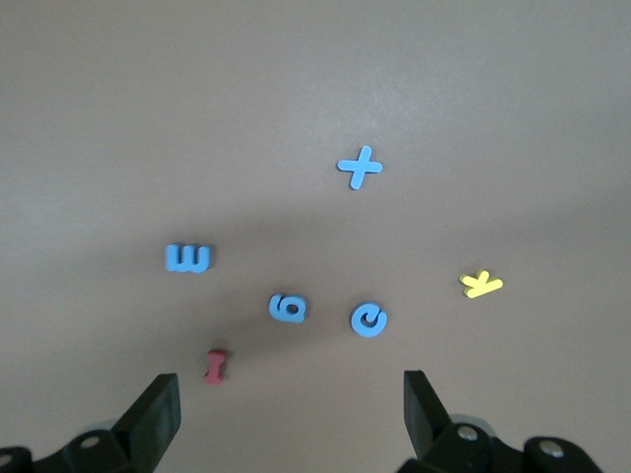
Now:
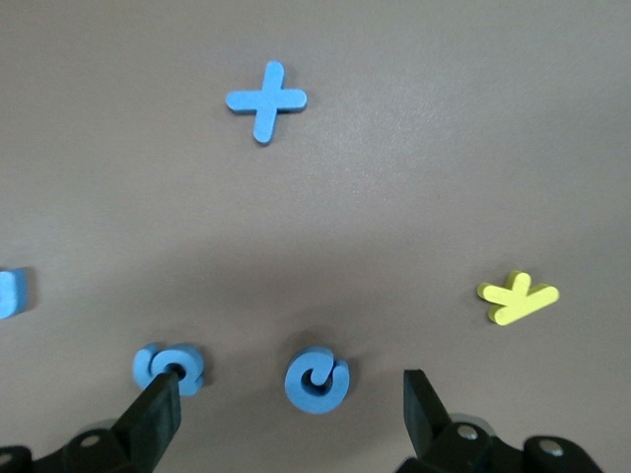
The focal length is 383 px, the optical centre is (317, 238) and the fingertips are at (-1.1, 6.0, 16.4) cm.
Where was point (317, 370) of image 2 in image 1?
[370, 314]
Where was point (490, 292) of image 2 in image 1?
[466, 279]
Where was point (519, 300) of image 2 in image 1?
[481, 285]
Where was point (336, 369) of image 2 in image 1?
[380, 313]
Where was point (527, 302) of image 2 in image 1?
[486, 286]
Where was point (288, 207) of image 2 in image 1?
[364, 224]
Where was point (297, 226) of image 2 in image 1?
[367, 235]
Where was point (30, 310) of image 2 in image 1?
[212, 268]
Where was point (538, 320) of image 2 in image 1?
[491, 297]
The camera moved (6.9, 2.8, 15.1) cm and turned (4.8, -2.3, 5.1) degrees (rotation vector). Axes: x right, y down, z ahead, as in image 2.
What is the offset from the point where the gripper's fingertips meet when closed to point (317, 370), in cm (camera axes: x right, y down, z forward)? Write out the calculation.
Match in image 1: (370, 314)
Lens distortion: small
With the camera's turn undone = (370, 314) rotated by (-4.8, 2.3, -5.1) degrees = (395, 343)
Shift in x = 395 − 317 = 78 px
Pixels from centre = 395 − 317 = 78 px
Depth = (focal length × move right − pixels from centre × move ahead) / shift = (383 × 6.9 − 78 × 15.1) / 78 = (2642.7 − 1177.8) / 78 = 1464.9 / 78 = 18.8 cm
Right of the camera = (x − centre x) × depth / focal length = (317 − 317) × 18.8 / 383 = 0.0 cm
Down from the camera = (y − centre y) × depth / focal length = (370 − 238) × 18.8 / 383 = 6.5 cm
From the fingertips = (right, down, depth) − fingertips = (0.0, 6.5, 18.8) − (-1.1, 6.0, 16.4) = (1.1, 0.5, 2.4) cm
Is that point where the fingertips would close? no
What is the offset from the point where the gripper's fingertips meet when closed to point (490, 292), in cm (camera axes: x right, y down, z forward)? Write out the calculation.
Match in image 1: (466, 279)
Lens distortion: small
With the camera's turn undone = (466, 279) rotated by (-4.8, 2.3, -5.1) degrees = (490, 298)
Shift in y = 298 − 292 = 6 px, too small to triangulate
Depth ≈ 18.3 cm
Right of the camera = (x − centre x) × depth / focal length = (490 − 317) × 18.3 / 383 = 8.3 cm
Down from the camera = (y − centre y) × depth / focal length = (292 − 238) × 18.3 / 383 = 2.6 cm
From the fingertips = (right, down, depth) − fingertips = (8.3, 2.6, 18.3) − (-1.1, 6.0, 16.4) = (9.4, -3.4, 1.9) cm
Is that point where the fingertips would close? no
